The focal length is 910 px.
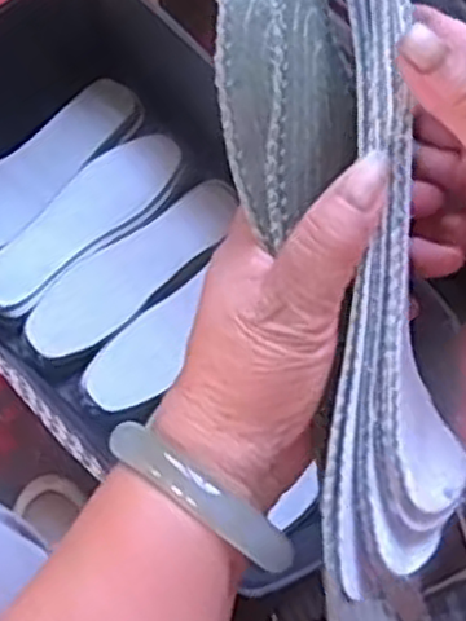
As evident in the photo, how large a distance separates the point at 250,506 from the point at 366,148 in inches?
4.85

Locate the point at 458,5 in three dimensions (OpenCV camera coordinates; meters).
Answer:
(0.132, -0.179, 0.536)

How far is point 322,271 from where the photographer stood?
0.949 ft

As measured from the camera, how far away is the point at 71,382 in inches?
30.81

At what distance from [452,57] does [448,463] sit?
0.145 m

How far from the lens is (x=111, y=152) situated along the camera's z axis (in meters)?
0.843

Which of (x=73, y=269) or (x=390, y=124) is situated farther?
(x=73, y=269)

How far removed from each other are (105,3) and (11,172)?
191 mm

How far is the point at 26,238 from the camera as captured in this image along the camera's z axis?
2.678 feet

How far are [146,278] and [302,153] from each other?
0.517 meters

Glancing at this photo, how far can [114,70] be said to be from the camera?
0.848 m

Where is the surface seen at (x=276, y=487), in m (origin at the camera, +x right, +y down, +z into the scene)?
(0.015, 0.062, 0.325)

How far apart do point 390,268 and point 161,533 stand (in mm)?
113

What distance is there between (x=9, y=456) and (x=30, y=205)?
0.756 feet

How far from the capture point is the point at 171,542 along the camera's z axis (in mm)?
293

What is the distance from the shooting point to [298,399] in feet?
0.988

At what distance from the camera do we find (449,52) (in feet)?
0.919

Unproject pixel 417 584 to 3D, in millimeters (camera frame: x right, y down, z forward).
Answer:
(146, 218, 746)

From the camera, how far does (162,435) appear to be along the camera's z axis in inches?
12.16
